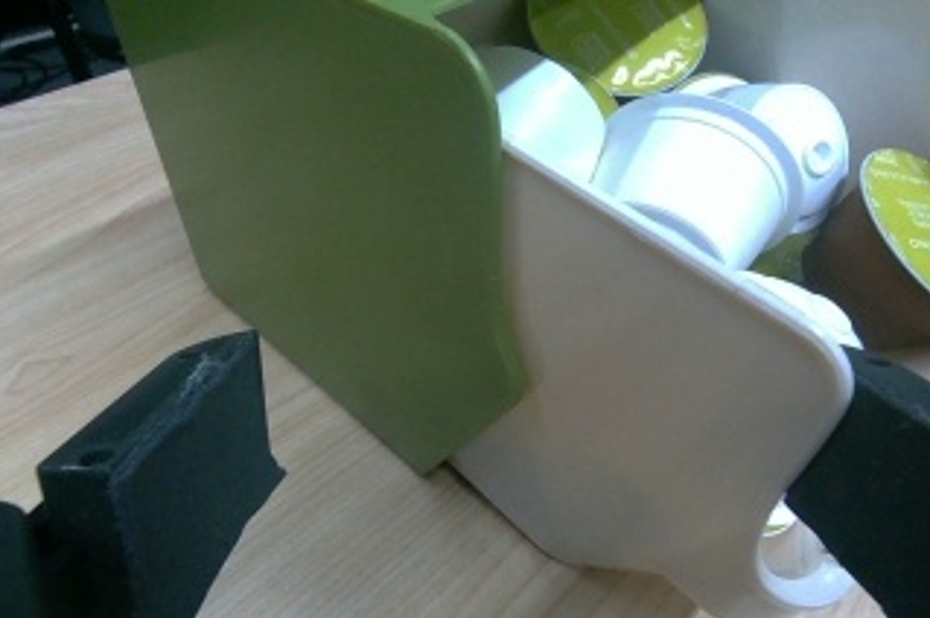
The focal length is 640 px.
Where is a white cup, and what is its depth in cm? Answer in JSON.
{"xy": [698, 167], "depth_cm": 14.5}
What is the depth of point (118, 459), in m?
0.066
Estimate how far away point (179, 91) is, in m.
0.165
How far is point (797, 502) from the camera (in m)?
0.081
